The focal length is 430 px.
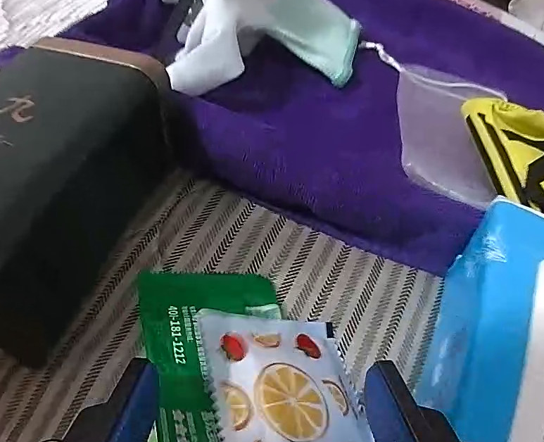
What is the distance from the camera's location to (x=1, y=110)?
0.141 m

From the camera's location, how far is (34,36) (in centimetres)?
28.0

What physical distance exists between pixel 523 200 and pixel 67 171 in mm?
189

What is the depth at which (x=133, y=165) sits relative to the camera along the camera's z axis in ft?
0.537

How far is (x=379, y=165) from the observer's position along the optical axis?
19.8cm

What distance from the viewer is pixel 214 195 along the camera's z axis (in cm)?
20.2

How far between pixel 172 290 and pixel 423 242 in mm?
104

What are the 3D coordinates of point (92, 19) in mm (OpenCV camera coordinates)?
(-104, -121, 220)

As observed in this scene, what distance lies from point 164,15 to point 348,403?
0.245 m

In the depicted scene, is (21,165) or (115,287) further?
(115,287)

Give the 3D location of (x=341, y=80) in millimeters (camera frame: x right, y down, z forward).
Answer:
(40, -81, 238)

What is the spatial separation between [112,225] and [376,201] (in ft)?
0.344

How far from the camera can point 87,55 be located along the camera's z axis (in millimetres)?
161

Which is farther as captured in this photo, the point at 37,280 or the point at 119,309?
the point at 119,309

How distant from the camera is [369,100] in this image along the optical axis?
236 millimetres

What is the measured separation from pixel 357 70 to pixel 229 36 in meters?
0.092

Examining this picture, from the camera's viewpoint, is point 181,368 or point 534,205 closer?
point 181,368

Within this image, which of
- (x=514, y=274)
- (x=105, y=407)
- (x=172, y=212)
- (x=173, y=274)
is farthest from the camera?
(x=172, y=212)

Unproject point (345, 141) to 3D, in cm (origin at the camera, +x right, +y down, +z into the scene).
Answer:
(3.7, -4.0, 21.1)

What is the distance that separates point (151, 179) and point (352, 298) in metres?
0.100

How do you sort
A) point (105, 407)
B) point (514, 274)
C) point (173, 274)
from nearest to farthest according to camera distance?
point (105, 407) → point (514, 274) → point (173, 274)

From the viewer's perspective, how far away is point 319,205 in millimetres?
180

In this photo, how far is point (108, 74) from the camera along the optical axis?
15.4 cm
